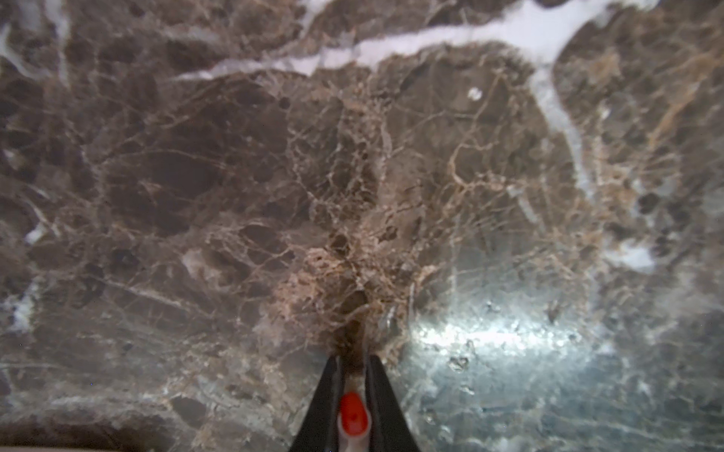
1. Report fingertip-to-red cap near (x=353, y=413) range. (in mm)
Looks like 17mm.
